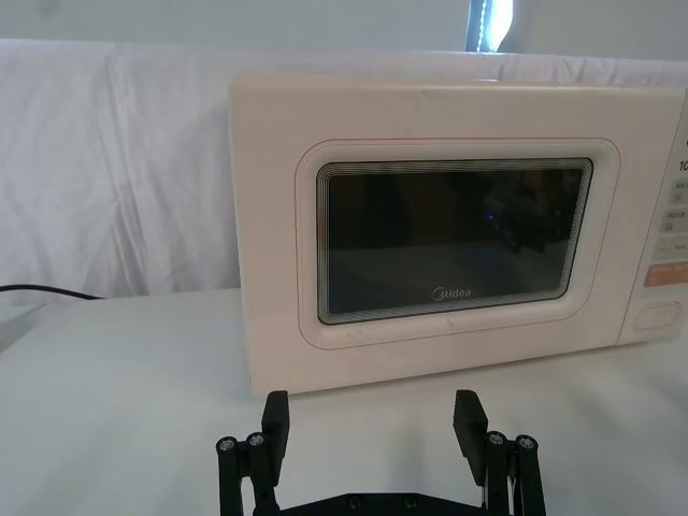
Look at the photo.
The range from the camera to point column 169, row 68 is 20.7 inches.
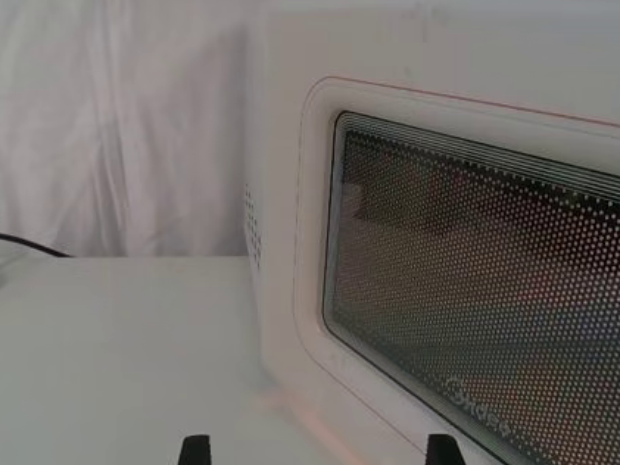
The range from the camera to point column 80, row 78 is 23.9 inches.
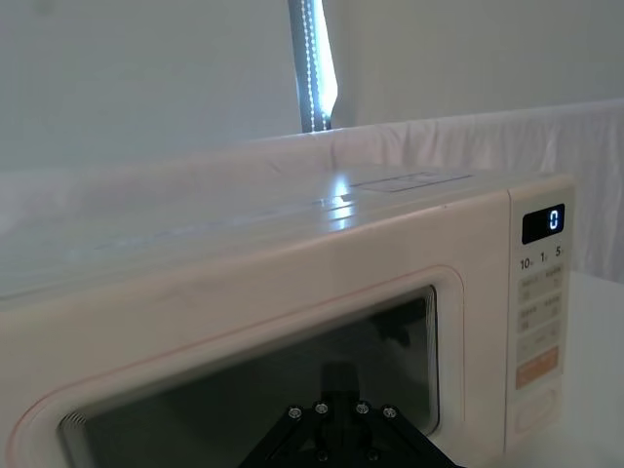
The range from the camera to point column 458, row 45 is 34.9 inches.
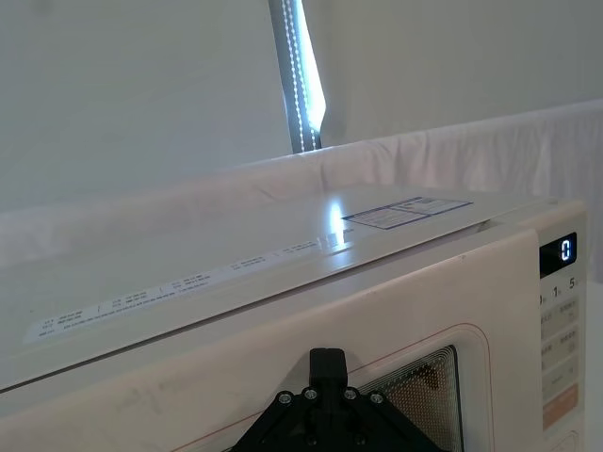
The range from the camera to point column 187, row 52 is 26.2 inches.
